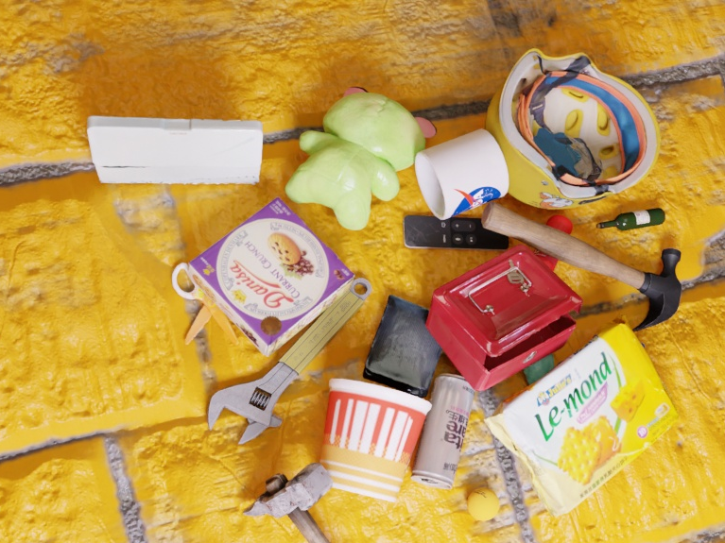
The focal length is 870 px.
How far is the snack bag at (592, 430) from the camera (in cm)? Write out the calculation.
Opposite edges: (523, 464), (654, 365)
Physical span ≈ 20.8 cm
Apparent span = √((654 − 523)² + (464 − 365)²) = 164 px
Distance from the camera = focal length × physical span ÷ apparent span = 870 × 20.8 ÷ 164 = 110.3 cm
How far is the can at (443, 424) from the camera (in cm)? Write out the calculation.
Opposite edges: (458, 375), (430, 486)
Physical span ≈ 14.2 cm
Apparent span = √((458 − 430)² + (486 − 375)²) = 114 px
Distance from the camera = focal length × physical span ÷ apparent span = 870 × 14.2 ÷ 114 = 108.4 cm
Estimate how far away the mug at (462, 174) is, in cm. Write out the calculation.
Opposite edges: (420, 190), (504, 156)
Physical span ≈ 11.8 cm
Apparent span = √((504 − 420)² + (190 − 156)²) = 91 px
Distance from the camera = focal length × physical span ÷ apparent span = 870 × 11.8 ÷ 91 = 112.8 cm
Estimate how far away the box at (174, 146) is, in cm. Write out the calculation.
Opposite edges: (90, 149), (262, 151)
Physical span ≈ 20.8 cm
Apparent span = √((262 − 90)² + (151 − 149)²) = 172 px
Distance from the camera = focal length × physical span ÷ apparent span = 870 × 20.8 ÷ 172 = 105.2 cm
